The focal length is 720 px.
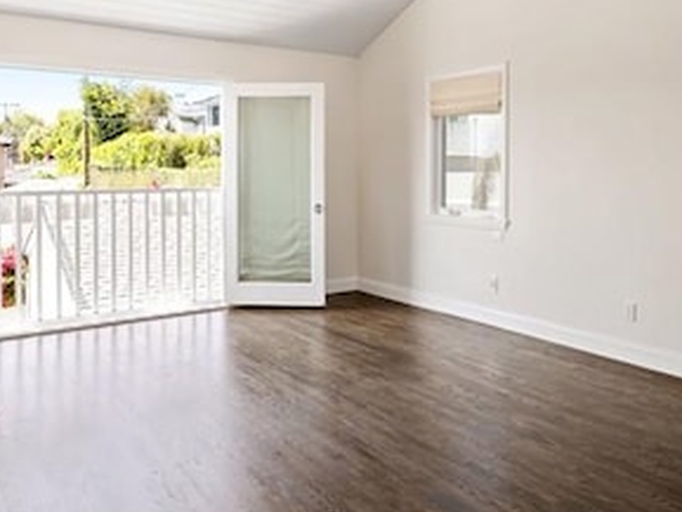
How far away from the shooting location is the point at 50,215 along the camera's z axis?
598 cm

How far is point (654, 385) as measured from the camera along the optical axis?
12.8ft

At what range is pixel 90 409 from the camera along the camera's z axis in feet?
12.8

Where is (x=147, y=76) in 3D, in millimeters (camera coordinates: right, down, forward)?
(-1514, -1445, 5860)

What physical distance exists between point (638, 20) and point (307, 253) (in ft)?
11.2

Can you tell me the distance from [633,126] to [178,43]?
12.2 ft

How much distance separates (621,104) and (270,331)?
9.66ft

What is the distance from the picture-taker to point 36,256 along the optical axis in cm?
592

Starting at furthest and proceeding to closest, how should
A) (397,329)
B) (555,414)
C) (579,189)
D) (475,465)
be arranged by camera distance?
1. (397,329)
2. (579,189)
3. (555,414)
4. (475,465)

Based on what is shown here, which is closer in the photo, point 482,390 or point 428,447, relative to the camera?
point 428,447

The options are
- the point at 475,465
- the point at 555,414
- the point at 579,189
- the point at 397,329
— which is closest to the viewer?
the point at 475,465

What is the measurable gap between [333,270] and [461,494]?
14.0 ft

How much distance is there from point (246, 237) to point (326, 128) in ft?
4.14

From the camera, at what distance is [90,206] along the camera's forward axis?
242 inches

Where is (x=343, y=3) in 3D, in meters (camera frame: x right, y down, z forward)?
(0.03, -2.09, 5.83)

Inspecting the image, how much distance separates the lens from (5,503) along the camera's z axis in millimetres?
2898

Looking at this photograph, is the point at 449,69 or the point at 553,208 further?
the point at 449,69

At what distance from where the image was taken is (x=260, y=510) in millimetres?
2739

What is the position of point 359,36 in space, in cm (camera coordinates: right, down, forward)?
(19, -201, 647)

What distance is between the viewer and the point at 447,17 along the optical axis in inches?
223

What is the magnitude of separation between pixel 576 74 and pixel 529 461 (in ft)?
8.67

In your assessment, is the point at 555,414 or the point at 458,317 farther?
the point at 458,317

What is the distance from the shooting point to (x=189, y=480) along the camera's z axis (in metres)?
3.02
